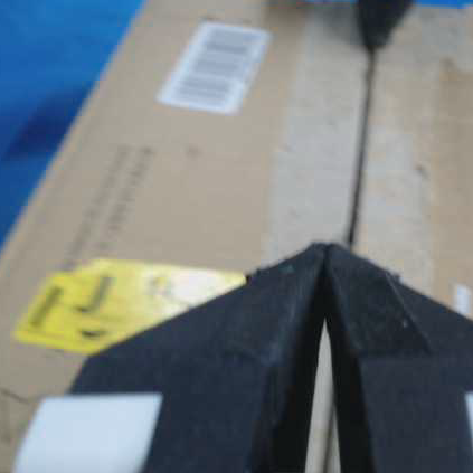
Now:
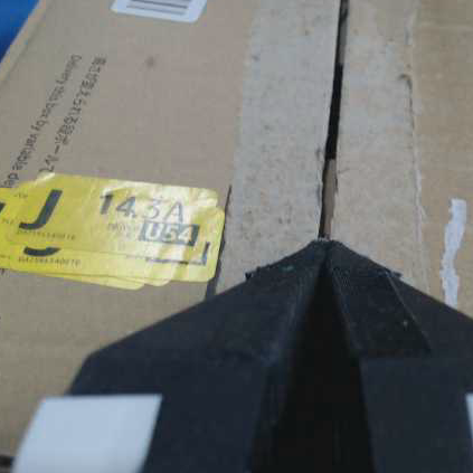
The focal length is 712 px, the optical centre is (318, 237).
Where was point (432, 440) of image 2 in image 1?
on the gripper
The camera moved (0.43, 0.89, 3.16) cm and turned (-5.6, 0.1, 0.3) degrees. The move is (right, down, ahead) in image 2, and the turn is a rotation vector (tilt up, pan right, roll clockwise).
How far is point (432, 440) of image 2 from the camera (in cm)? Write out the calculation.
Match in image 1: it moves with the camera, so can't triangulate
Depth by eye ≈ 6.6 cm
